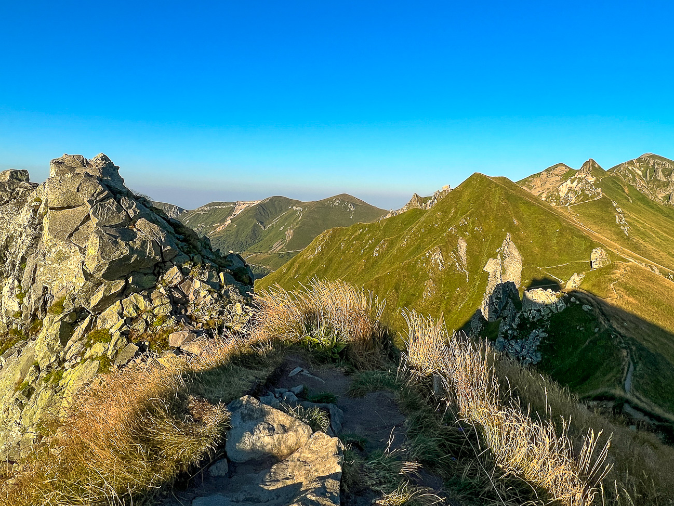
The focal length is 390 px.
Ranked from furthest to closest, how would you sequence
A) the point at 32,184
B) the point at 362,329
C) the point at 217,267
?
1. the point at 32,184
2. the point at 217,267
3. the point at 362,329

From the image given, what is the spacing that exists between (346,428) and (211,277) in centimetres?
929

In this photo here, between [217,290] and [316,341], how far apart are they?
19.0 feet

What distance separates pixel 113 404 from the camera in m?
5.68

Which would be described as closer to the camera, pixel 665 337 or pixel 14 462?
pixel 14 462

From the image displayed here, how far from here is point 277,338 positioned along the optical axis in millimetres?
9132

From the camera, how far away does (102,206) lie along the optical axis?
15866 mm

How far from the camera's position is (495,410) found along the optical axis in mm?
5540

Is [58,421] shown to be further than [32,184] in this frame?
No

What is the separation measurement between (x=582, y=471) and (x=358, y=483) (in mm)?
3002

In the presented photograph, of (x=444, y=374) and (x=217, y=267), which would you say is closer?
(x=444, y=374)

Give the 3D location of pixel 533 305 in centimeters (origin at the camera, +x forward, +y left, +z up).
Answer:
(6356, -3227, -865)

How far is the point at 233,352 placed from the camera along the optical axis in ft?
26.6

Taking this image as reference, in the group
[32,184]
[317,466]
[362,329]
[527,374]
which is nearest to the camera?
[317,466]

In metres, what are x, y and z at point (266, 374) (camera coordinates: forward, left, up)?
(7.15, 1.27, -2.21)

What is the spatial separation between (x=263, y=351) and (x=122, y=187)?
13403 millimetres

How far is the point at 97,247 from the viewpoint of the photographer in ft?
45.9

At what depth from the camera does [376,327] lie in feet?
32.0

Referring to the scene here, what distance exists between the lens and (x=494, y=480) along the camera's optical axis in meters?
4.89

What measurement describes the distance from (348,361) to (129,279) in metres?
9.48

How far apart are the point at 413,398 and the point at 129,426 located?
4265mm

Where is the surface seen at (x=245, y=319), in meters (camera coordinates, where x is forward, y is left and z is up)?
(11.58, 2.68, -1.98)

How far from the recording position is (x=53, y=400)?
11427 millimetres
